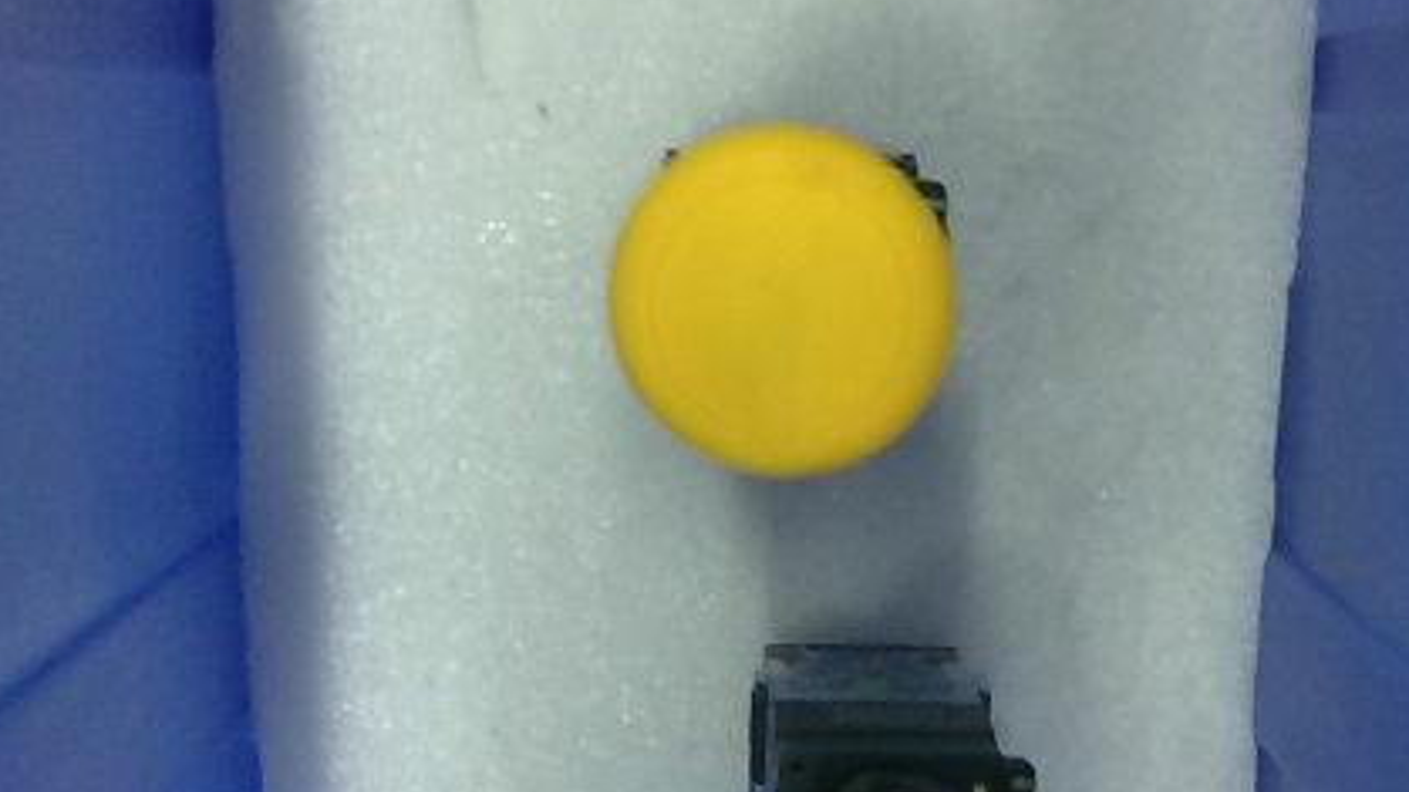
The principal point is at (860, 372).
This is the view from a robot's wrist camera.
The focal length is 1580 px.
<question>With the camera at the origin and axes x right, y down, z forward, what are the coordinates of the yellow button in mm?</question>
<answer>(-9, -12, 175)</answer>
